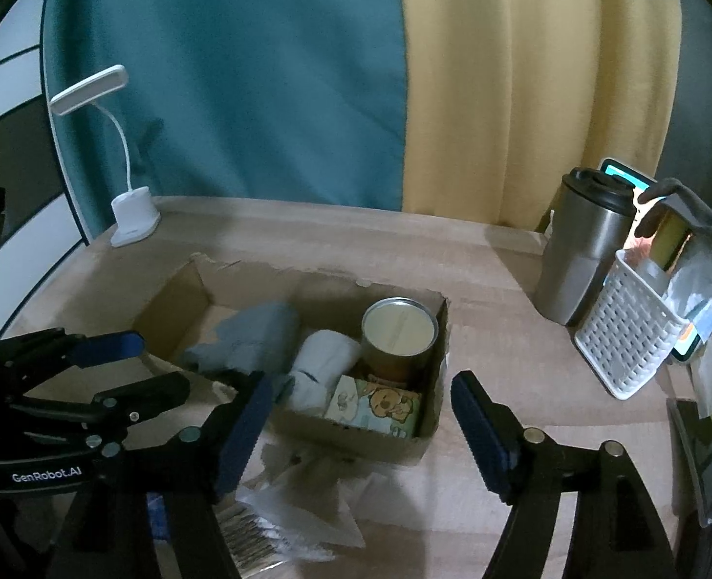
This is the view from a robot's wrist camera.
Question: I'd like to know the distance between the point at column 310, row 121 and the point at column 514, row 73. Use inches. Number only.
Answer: 12.0

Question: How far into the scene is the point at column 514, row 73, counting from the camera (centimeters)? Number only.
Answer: 27.4

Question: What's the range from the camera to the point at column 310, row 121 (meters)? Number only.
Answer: 0.406

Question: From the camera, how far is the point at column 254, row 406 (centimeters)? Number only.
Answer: 9.2

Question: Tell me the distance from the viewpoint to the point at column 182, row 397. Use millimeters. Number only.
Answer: 127

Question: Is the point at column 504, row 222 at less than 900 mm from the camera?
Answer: Yes.

